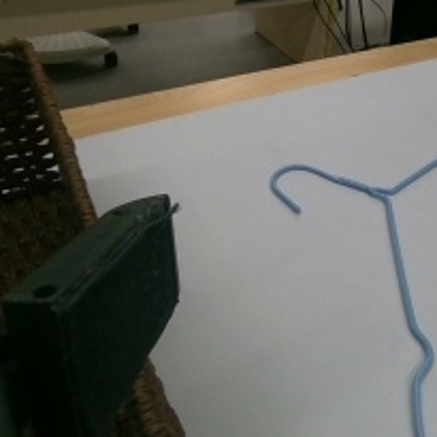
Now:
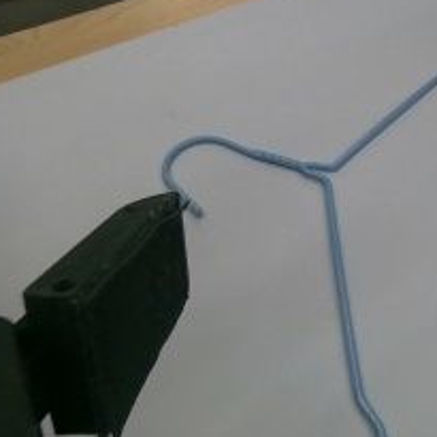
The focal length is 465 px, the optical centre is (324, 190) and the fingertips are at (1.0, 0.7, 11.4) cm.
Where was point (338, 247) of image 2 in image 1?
[397, 241]
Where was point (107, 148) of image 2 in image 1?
[231, 166]
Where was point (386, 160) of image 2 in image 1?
[430, 191]
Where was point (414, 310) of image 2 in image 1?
out of view
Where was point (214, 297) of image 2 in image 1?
[307, 265]
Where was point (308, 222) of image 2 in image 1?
[373, 225]
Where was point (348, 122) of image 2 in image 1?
[401, 165]
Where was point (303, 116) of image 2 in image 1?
[369, 158]
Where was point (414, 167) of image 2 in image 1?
out of view
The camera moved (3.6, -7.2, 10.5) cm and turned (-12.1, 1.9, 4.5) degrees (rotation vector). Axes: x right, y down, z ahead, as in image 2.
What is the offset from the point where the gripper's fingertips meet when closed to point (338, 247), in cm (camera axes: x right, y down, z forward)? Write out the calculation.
Same point in image 1: (397, 241)
Lens distortion: small
Corrected for the turn = (397, 241) rotated by (12.1, -1.9, -4.5) degrees = (381, 137)
Shift in y = 137 - 247 = -110 px
Pixels from centre = 137 - 190 = -53 px
Depth = (focal length · move down - pixels from centre · move ahead) / shift = (465 · (-7.2) - (-53) · 10.5) / (-110) = (-3348 - (-556.5)) / (-110) = -2791.5 / (-110) = 25.4 cm
Right of the camera = (x - centre x) · depth / focal length = (338 - 324) · 25.4 / 465 = 0.8 cm
Down from the camera = (y - centre y) · depth / focal length = (247 - 190) · 25.4 / 465 = 3.1 cm
From the fingertips = (right, down, depth) - fingertips = (0.8, 3.1, 25.4) - (1.0, 0.7, 11.4) = (-0.2, 2.4, 14.0) cm
Between the fingers? no
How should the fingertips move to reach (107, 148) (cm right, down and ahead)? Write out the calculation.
Same point in image 1: (231, 166)
Lens distortion: small
Corrected for the turn = (231, 166) rotated by (12.1, -1.9, -4.5) degrees = (206, 73)
Shift in x = 206 - 107 = 99 px
Pixels from centre = 206 - 324 = -118 px
Depth = (focal length · move right - pixels from centre · move ahead) / shift = (465 · 3.6 - (-118) · 10.5) / 99 = (1674 - (-1239)) / 99 = 2913 / 99 = 29.4 cm
Right of the camera = (x - centre x) · depth / focal length = (107 - 324) · 29.4 / 465 = -13.7 cm
Down from the camera = (y - centre y) · depth / focal length = (148 - 190) · 29.4 / 465 = -2.7 cm
From the fingertips = (right, down, depth) - fingertips = (-13.7, -2.7, 29.4) - (1.0, 0.7, 11.4) = (-14.7, -3.4, 18.0) cm
Between the fingers? no
